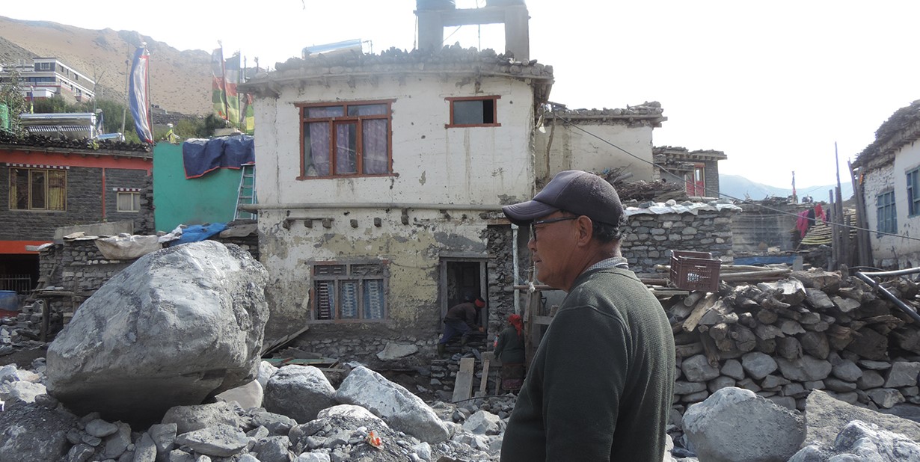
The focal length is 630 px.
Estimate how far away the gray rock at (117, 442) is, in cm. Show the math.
Edges: (128, 424), (106, 458)
Real span ≈ 29.2 cm
Span in the image = √((128 − 106)² + (458 − 424)²) = 40 px
Distance from the camera = focal length × real span / span in the image = 630 × 29.2 / 40 = 459.9 cm
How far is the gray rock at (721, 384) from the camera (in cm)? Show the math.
Edges: (708, 389), (735, 380)
Real span ≈ 33.5 cm
Span in the image = √((735 − 708)² + (389 − 380)²) = 28 px
Distance from the camera = focal length × real span / span in the image = 630 × 33.5 / 28 = 753.8 cm
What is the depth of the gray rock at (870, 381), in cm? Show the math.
Edges: (857, 381), (884, 381)
Real span ≈ 31.7 cm
Span in the image = 884 − 857 = 27 px
Distance from the camera = focal length × real span / span in the image = 630 × 31.7 / 27 = 739.7 cm
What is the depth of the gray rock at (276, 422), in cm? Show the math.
Edges: (251, 412), (296, 425)
Real span ≈ 38.7 cm
Span in the image = √((296 − 251)² + (425 − 412)²) = 47 px
Distance from the camera = focal length × real span / span in the image = 630 × 38.7 / 47 = 518.7 cm
